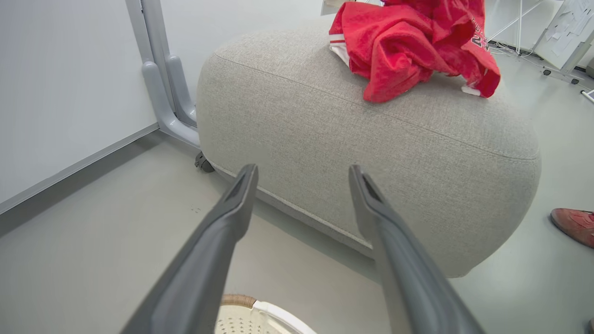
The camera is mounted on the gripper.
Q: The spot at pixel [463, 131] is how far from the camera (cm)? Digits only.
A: 26.8
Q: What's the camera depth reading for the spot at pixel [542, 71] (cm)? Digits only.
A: 210.3
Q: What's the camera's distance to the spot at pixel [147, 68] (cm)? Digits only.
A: 52.7
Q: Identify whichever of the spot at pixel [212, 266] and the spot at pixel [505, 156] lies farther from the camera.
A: spot at pixel [505, 156]
